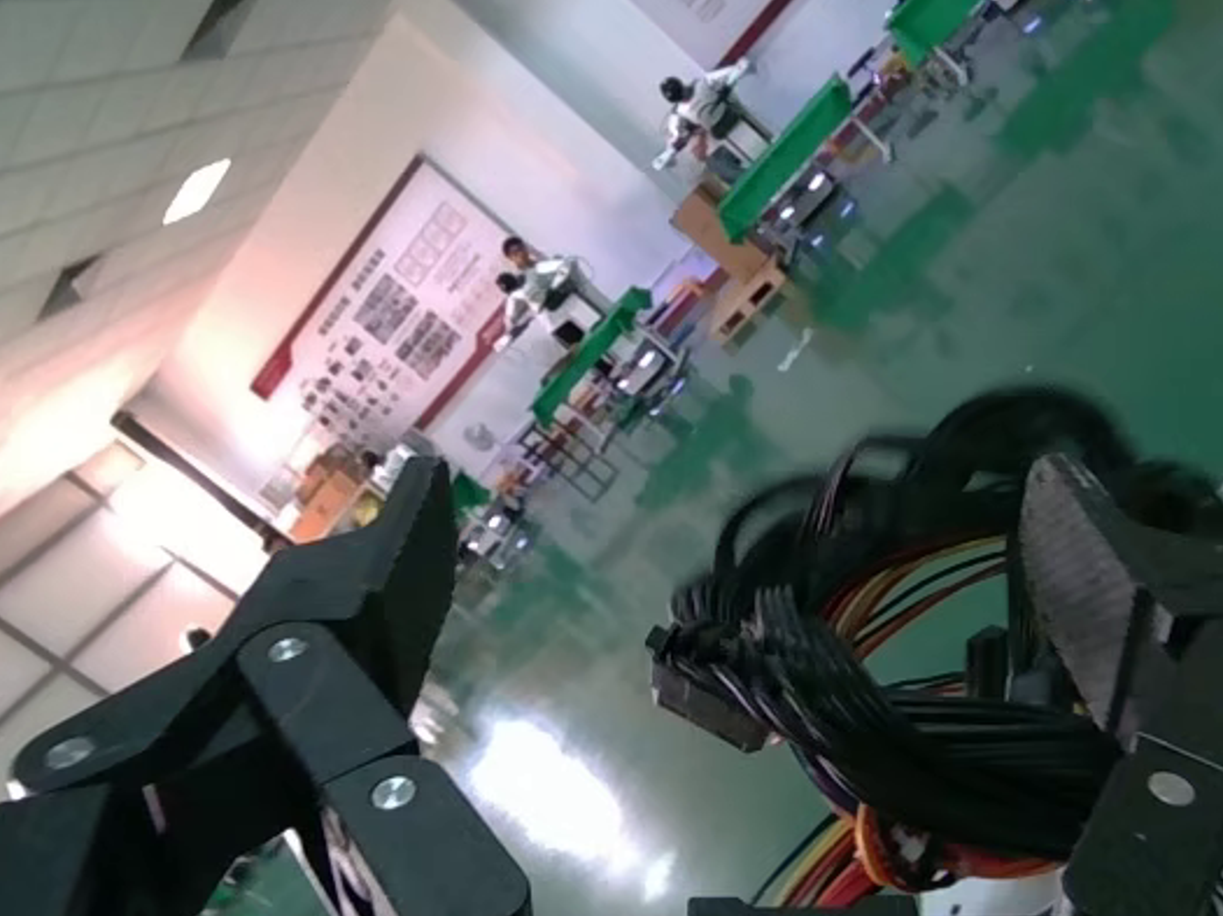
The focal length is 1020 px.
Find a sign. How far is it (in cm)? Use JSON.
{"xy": [378, 346], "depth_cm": 653.4}
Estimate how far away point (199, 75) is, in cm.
459.0
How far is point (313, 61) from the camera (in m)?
5.46
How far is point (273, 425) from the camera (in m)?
6.82
